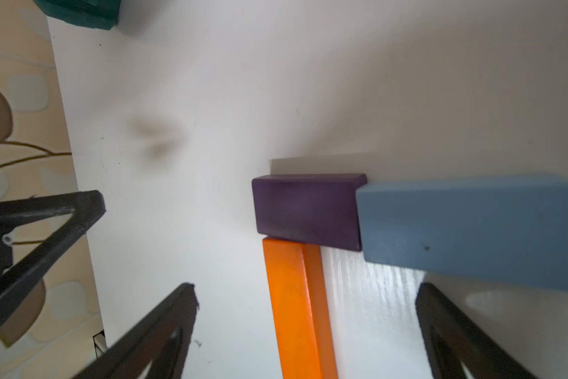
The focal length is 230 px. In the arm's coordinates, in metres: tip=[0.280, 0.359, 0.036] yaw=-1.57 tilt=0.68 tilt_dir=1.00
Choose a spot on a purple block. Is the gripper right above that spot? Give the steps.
Purple block: pixel (307, 211)
Going straight down, the gripper lands at: (337, 266)
Error right in the image ≈ -0.009 m
Error up in the image ≈ 0.029 m
Image right, in the arm's axes = (cos(yaw), sin(yaw)) = (cos(-1.57), sin(-1.57)) = (0.001, -1.000)
Image up, in the arm's axes = (-sin(yaw), cos(yaw)) = (1.000, 0.001)
Move = error right × image right + error up × image up = -0.009 × (0.001, -1.000) + 0.029 × (1.000, 0.001) = (0.029, 0.009) m
New position = tip + move = (0.280, 0.359) + (0.029, 0.009) = (0.309, 0.368) m
Distance to move = √(0.029² + 0.009²) = 0.030 m
Lined up (within 0.02 m)? 0.030 ≥ 0.02, so no
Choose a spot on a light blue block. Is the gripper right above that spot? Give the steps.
Light blue block: pixel (467, 229)
Going straight down, the gripper lands at: (337, 266)
Error right in the image ≈ 0.053 m
Error up in the image ≈ 0.034 m
Image right, in the arm's axes = (cos(yaw), sin(yaw)) = (cos(-1.57), sin(-1.57)) = (0.001, -1.000)
Image up, in the arm's axes = (-sin(yaw), cos(yaw)) = (1.000, 0.001)
Move = error right × image right + error up × image up = 0.053 × (0.001, -1.000) + 0.034 × (1.000, 0.001) = (0.034, -0.053) m
New position = tip + move = (0.280, 0.359) + (0.034, -0.053) = (0.314, 0.306) m
Distance to move = √(0.034² + (-0.053)²) = 0.063 m
Lined up (within 0.02 m)? 0.063 ≥ 0.02, so no
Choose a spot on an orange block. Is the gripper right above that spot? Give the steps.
Orange block: pixel (298, 305)
Going straight down, the gripper lands at: (337, 266)
Error right in the image ≈ -0.017 m
Error up in the image ≈ -0.021 m
Image right, in the arm's axes = (cos(yaw), sin(yaw)) = (cos(-1.57), sin(-1.57)) = (0.001, -1.000)
Image up, in the arm's axes = (-sin(yaw), cos(yaw)) = (1.000, 0.001)
Move = error right × image right + error up × image up = -0.017 × (0.001, -1.000) + (-0.021) × (1.000, 0.001) = (-0.021, 0.017) m
New position = tip + move = (0.280, 0.359) + (-0.021, 0.017) = (0.259, 0.376) m
Distance to move = √((-0.021)² + 0.017²) = 0.027 m
Lined up (within 0.02 m)? 0.027 ≥ 0.02, so no
